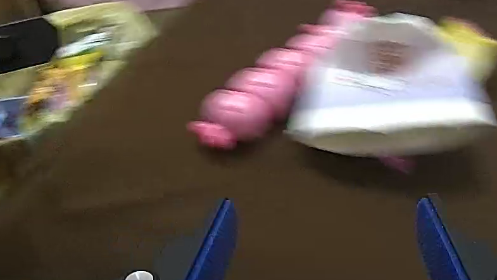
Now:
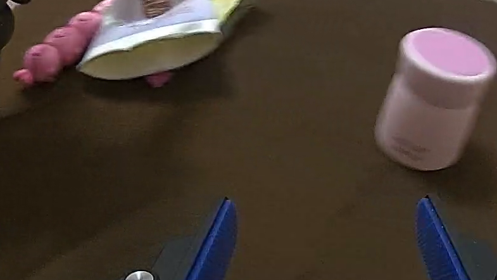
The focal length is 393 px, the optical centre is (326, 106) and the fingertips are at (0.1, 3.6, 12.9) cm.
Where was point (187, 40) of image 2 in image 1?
[455, 128]
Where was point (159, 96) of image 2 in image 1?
[398, 182]
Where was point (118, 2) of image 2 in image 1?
[338, 47]
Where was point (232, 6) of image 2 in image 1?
[486, 76]
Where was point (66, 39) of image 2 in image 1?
[275, 91]
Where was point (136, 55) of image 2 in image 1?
[389, 137]
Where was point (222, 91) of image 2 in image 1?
[474, 183]
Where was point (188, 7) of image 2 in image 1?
[444, 78]
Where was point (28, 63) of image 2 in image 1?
[221, 117]
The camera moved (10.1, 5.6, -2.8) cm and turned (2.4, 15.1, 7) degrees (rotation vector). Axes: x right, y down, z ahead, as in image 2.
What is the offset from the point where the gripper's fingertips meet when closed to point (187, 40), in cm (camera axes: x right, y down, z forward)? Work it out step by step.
Same point in image 1: (455, 128)
Lens distortion: too large to triangulate
Depth by eye ≈ 23.7 cm
Right of the camera ≈ -8.8 cm
Down from the camera ≈ -4.2 cm
Offset = (right, down, depth) − fingertips = (-8.8, -4.2, 23.7) − (0.1, 3.6, 12.9) = (-8.9, -7.8, 10.8) cm
Is that point where the fingertips would close? no
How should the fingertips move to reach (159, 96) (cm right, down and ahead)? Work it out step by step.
Same point in image 1: (398, 182)
Lens distortion: too large to triangulate
Depth by eye ≈ 24.0 cm
Right of the camera ≈ -10.9 cm
Down from the camera ≈ -0.7 cm
Offset = (right, down, depth) − fingertips = (-10.9, -0.7, 24.0) − (0.1, 3.6, 12.9) = (-11.0, -4.3, 11.1) cm
Is that point where the fingertips would close? no
